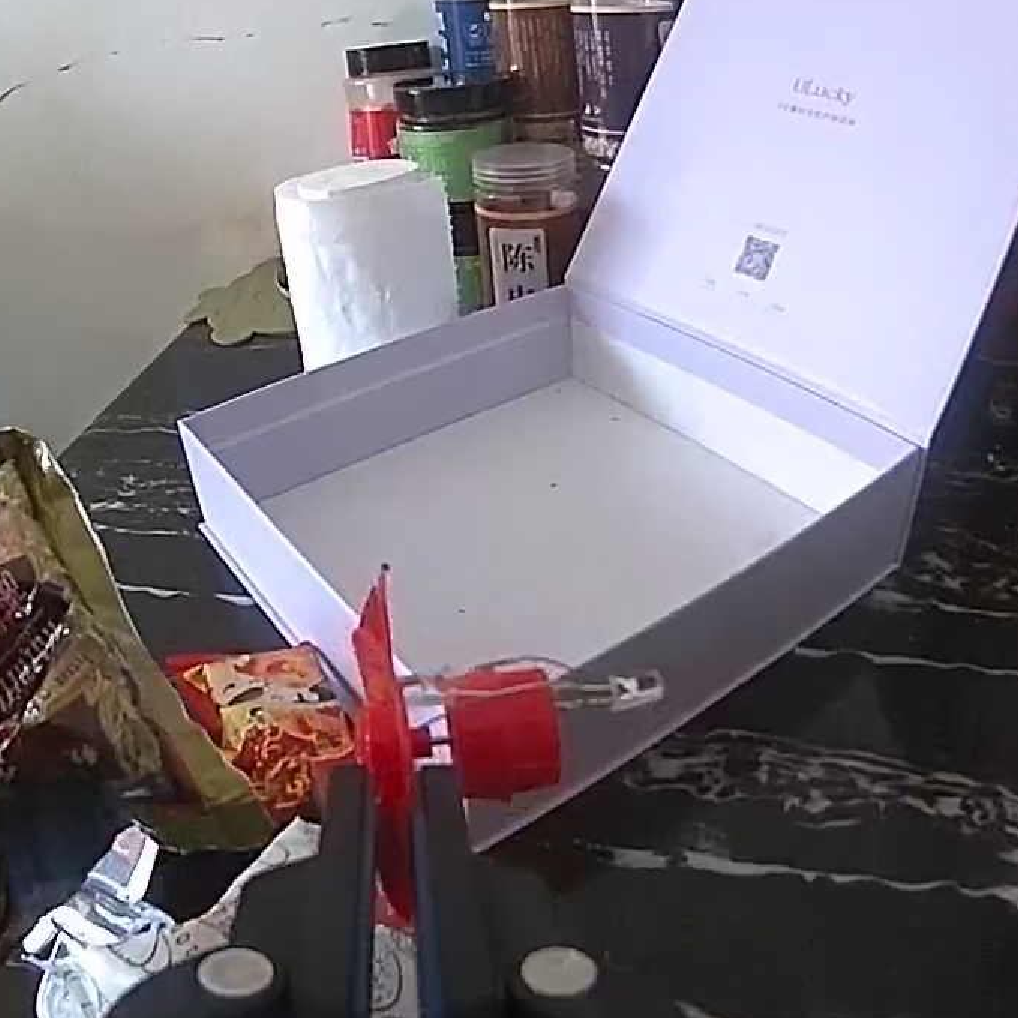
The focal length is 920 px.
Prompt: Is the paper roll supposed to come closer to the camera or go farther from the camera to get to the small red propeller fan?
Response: Closer

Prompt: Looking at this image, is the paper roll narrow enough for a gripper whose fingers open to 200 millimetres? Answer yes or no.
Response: Yes

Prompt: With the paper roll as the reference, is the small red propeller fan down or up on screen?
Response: Down

